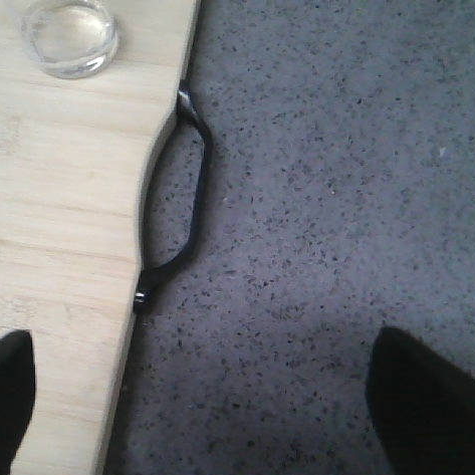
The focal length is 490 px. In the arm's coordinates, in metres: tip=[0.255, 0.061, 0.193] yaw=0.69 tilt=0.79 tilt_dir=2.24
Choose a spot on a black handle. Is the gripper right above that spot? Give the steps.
Black handle: pixel (154, 276)
Going straight down, the gripper lands at: (209, 399)
Gap right in the picture ≈ -0.021 m
Gap up in the picture ≈ 0.045 m
Picture right, in the arm's axes = (cos(yaw), sin(yaw)) = (cos(0.69), sin(0.69)) = (0.771, 0.637)
Picture up, in the arm's axes = (-sin(yaw), cos(yaw)) = (-0.637, 0.771)
Move = gap right × picture right + gap up × picture up = -0.021 × (0.771, 0.637) + 0.045 × (-0.637, 0.771) = (-0.045, 0.021) m
Goal = tip + move = (0.255, 0.061) + (-0.045, 0.021) = (0.210, 0.082) m
Length of the move = √((-0.045)² + 0.021²) = 0.050 m
Lined up (within 0.02 m)? 0.050 ≥ 0.02, so no
